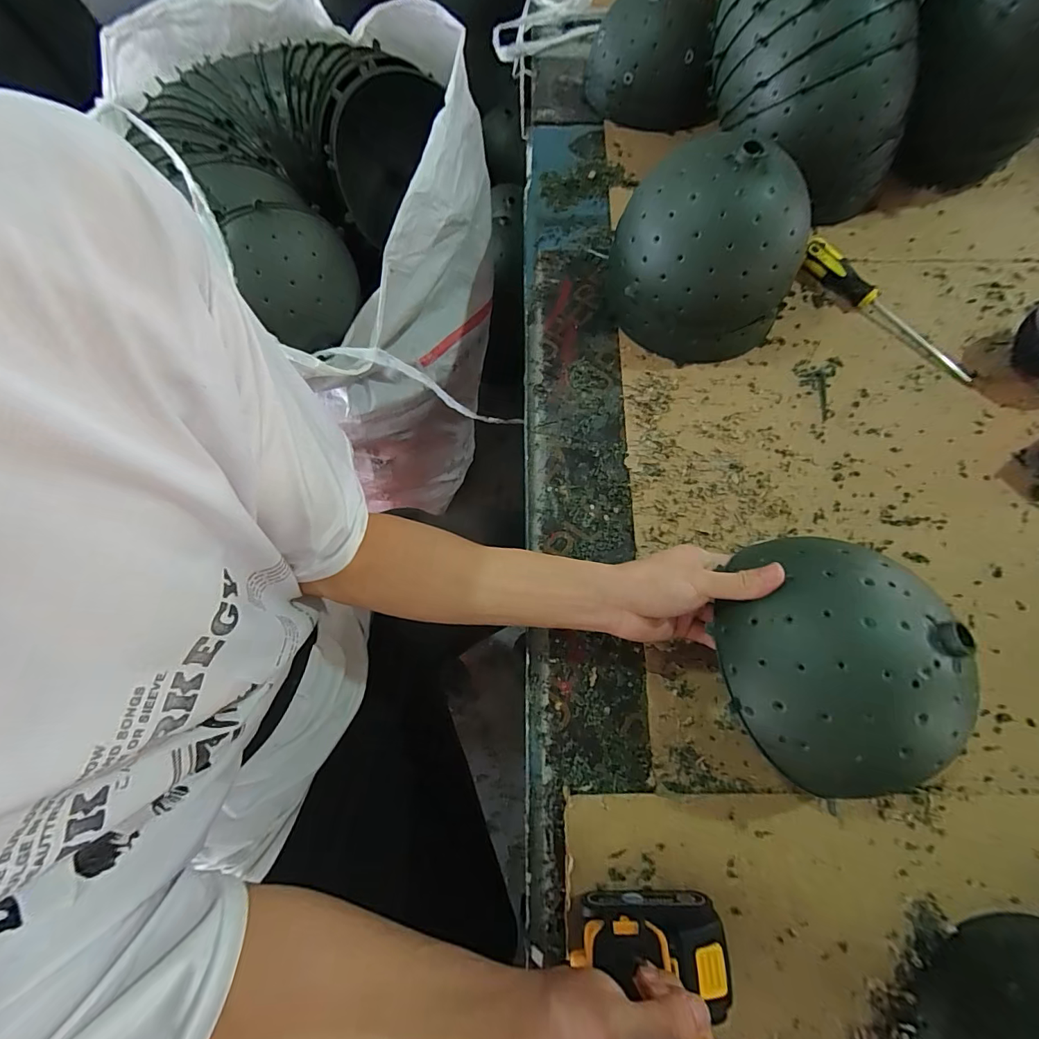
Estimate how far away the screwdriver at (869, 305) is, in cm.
54.8
